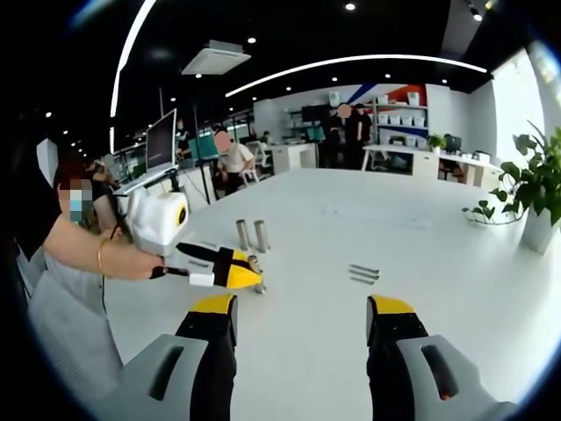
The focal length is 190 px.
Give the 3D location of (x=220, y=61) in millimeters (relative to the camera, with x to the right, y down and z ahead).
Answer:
(-1078, -2556, 2317)

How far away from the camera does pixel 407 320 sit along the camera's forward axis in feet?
0.206

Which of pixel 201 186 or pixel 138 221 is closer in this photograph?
pixel 138 221

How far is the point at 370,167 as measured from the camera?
366.4cm

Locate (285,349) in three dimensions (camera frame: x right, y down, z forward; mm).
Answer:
(3, 163, 174)

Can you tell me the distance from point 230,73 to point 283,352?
5.068m

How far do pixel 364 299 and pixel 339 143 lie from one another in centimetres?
421.6

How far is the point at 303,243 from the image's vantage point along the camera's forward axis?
0.384 m

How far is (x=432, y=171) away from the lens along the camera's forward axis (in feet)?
6.785

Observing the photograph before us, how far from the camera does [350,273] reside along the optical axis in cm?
28.0

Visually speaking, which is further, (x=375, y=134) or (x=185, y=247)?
(x=375, y=134)

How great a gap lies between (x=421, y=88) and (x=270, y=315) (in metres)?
6.257

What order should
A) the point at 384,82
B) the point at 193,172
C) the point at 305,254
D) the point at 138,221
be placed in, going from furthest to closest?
the point at 384,82 > the point at 193,172 > the point at 305,254 > the point at 138,221

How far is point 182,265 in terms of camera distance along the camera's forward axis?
19.5 cm

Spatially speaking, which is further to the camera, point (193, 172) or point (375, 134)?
point (375, 134)

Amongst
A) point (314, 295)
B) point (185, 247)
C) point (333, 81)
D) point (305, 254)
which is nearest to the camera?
point (185, 247)

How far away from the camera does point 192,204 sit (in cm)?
199.6

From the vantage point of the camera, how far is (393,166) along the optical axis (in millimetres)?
3604

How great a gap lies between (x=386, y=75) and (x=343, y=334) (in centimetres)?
621.3

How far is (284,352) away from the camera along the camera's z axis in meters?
0.170

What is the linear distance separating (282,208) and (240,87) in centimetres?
504.6

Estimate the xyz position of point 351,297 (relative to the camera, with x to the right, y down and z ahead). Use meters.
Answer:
(0.102, 0.126, 0.234)

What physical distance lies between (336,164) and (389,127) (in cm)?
216.6
